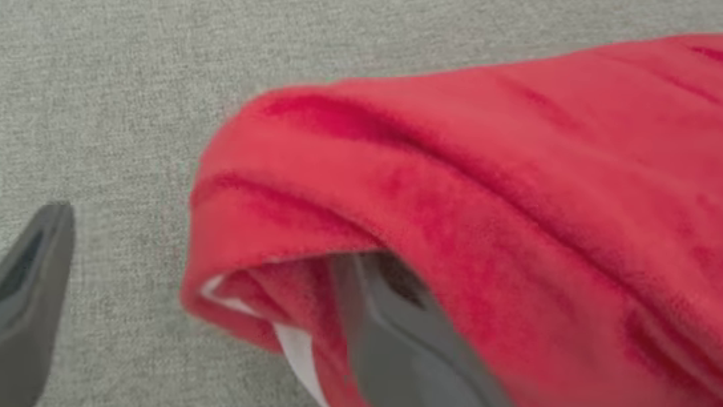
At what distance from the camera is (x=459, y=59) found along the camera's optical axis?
20.5 cm

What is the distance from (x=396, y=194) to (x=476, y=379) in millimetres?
28

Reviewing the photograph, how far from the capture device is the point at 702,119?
5.36 inches

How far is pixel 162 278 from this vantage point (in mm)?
154

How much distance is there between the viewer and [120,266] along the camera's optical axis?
154 mm

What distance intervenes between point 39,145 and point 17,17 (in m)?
0.055

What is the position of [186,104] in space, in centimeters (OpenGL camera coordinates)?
(-4.9, 2.8, -18.2)

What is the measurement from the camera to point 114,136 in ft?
0.564

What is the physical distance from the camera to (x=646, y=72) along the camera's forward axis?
5.83 inches

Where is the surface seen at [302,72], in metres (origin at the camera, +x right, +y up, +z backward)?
(-0.017, 0.039, -0.193)

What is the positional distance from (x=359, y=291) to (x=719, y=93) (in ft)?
0.315

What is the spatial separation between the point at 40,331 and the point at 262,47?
0.135 meters

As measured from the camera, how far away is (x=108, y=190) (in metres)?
0.163

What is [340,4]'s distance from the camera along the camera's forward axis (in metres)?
0.212

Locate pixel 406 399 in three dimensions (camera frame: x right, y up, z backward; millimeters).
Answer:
(5, -22, -80)

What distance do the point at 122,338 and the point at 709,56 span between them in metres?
0.143

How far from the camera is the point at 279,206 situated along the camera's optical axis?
90 mm
